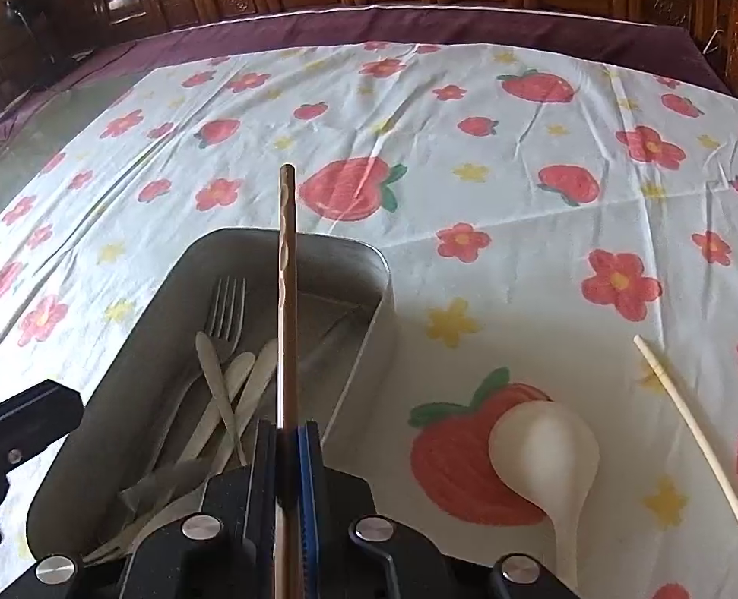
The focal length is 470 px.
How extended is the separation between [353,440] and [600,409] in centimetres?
13.0

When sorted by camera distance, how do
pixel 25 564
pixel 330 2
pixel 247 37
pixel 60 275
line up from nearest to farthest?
1. pixel 25 564
2. pixel 60 275
3. pixel 247 37
4. pixel 330 2

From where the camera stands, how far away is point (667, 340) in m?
0.236

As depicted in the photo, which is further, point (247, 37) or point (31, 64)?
point (31, 64)

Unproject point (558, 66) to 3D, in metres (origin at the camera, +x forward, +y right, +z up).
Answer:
(0.461, 0.228, 0.265)

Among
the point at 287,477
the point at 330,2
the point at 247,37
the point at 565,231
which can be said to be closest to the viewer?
the point at 287,477

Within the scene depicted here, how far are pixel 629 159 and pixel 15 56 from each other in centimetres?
186.0

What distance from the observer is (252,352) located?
10.41 inches

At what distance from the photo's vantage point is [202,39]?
3.561ft

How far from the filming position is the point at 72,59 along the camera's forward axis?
4.358ft

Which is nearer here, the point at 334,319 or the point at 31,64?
the point at 334,319

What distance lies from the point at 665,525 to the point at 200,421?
249 mm

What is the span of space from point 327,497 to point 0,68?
1866 mm

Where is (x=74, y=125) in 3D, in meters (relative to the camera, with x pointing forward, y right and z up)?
(0.588, -0.443, 0.282)

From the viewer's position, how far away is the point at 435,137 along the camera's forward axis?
38.7cm

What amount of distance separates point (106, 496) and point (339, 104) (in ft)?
1.336

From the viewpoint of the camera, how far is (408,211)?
1.081 ft

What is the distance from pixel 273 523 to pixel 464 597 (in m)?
0.039

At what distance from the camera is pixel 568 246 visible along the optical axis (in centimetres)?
29.0

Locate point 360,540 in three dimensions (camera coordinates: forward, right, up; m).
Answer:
(0.076, 0.000, -0.043)

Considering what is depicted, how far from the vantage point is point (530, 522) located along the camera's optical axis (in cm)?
18.9

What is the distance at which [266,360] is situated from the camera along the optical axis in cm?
24.8
